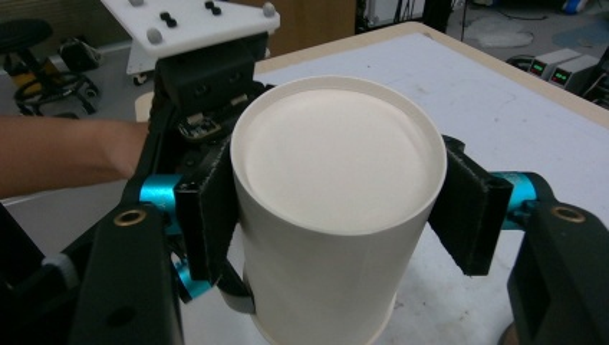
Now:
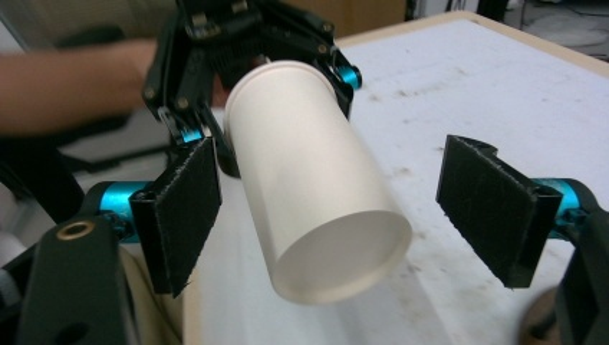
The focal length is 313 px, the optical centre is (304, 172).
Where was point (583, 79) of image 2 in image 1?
[527, 99]
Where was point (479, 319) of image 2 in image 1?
out of view
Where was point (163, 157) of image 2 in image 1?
hidden
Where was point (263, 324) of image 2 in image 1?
out of view
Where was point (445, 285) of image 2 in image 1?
[428, 319]
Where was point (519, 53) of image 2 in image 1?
[470, 71]
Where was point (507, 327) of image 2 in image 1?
out of view
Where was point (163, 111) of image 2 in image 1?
moved
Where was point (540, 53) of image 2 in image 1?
[489, 71]
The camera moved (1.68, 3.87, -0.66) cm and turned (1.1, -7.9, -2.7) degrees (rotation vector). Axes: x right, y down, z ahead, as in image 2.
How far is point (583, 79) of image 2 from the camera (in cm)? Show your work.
Same point in image 1: (527, 99)
Lens distortion: small
With the camera's turn undone = (527, 99) rotated by (-1.1, 7.9, 2.7) degrees = (602, 110)
Parallax in y = 110 - 79 = 31 px
Pixels from centre = 110 - 172 = -62 px
Depth = (focal length · move down - pixels from centre · move ahead) / parallax = (313 · 3.87 - (-62) · (-0.66)) / 31 = (1211.31 - 40.92) / 31 = 1170.39 / 31 = 37.8 cm
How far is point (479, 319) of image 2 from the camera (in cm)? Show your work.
Same point in image 1: out of view, so can't triangulate
Estimated depth ≈ 20.2 cm
